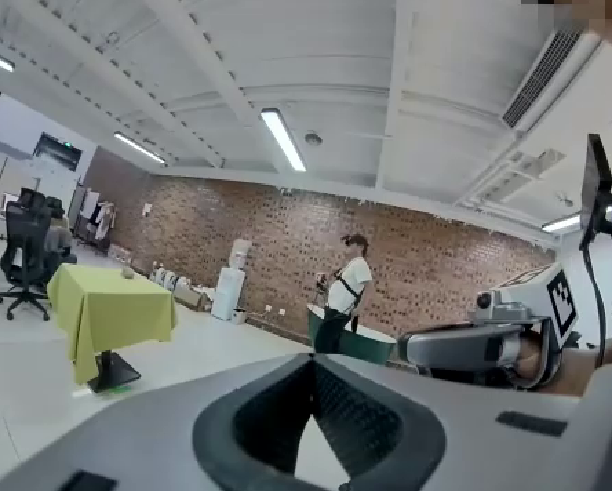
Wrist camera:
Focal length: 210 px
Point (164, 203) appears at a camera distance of 4.3 m.
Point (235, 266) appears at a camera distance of 3.3 m.
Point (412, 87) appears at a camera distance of 1.5 m.
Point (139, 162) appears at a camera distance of 4.1 m.
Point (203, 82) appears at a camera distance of 2.0 m.
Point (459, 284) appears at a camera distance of 2.7 m.
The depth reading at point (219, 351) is 2.1 m.
